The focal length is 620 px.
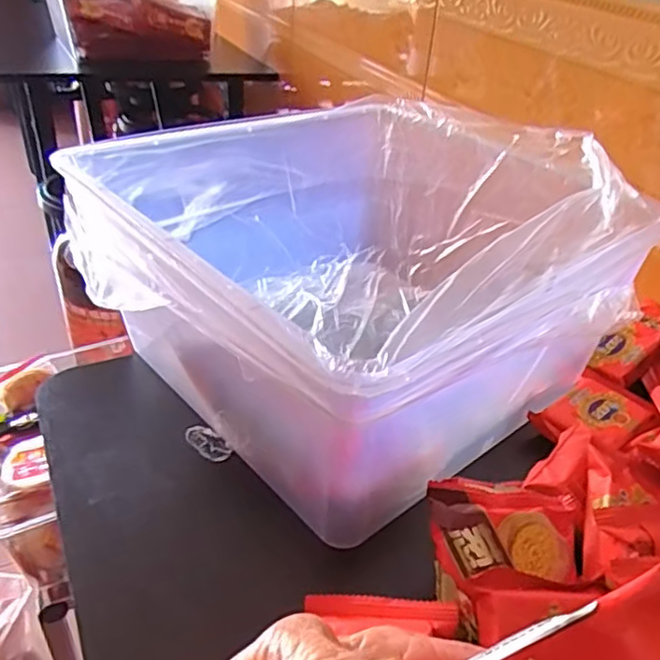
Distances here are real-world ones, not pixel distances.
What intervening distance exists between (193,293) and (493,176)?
0.930ft

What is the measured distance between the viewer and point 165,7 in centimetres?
116.9

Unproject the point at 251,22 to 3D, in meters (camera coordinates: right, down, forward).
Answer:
(-0.169, -0.678, 1.416)

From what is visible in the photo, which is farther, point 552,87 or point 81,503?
point 552,87

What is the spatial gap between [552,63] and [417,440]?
0.468m

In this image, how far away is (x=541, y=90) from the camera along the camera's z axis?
628 mm

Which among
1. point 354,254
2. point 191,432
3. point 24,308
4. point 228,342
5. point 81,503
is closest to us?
point 228,342

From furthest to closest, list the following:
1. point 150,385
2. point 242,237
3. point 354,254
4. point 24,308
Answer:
point 24,308, point 354,254, point 242,237, point 150,385

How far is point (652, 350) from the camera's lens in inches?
18.65

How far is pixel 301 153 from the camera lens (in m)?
0.543

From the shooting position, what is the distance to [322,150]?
1.820 ft

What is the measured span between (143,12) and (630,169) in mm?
956

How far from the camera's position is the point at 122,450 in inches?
15.85

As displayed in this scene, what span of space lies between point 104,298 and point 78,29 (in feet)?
3.238

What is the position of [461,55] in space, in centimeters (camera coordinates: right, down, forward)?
(15.9, -33.0, 75.1)

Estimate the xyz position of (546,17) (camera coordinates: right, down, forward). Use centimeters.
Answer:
(21.3, -30.7, 60.5)

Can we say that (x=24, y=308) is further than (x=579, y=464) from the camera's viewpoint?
Yes

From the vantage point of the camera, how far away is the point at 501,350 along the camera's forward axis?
0.308 m

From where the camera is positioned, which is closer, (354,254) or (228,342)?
(228,342)

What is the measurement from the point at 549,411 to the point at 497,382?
0.105 m

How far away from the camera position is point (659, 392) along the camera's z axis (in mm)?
426

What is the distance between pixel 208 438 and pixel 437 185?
0.292 m

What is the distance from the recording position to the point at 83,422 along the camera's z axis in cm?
42.3
